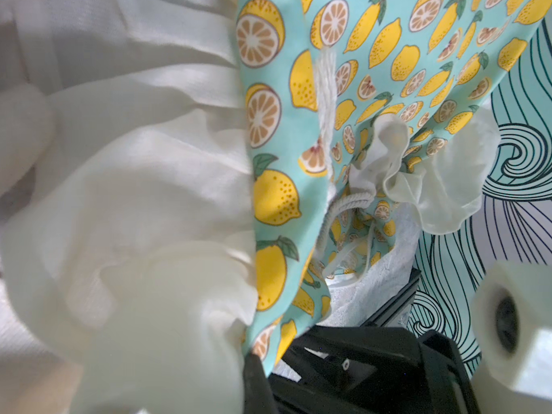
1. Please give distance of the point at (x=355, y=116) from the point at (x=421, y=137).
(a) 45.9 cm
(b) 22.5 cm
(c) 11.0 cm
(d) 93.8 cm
c
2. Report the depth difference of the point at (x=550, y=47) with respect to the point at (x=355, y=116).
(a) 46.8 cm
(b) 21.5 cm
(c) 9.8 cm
b
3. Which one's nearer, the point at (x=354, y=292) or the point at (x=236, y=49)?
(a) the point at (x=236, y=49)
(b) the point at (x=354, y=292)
a
